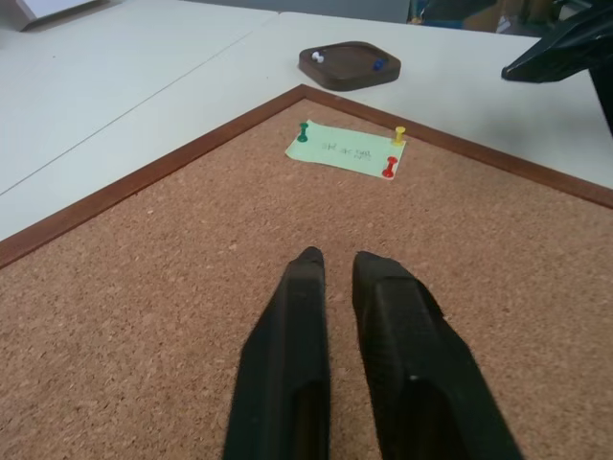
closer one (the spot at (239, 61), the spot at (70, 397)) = spot at (70, 397)
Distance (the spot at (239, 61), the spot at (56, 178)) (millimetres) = 240
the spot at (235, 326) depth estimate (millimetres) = 167
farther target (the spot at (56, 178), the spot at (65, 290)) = spot at (56, 178)
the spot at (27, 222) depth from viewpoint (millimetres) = 224
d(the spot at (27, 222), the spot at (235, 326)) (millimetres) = 154
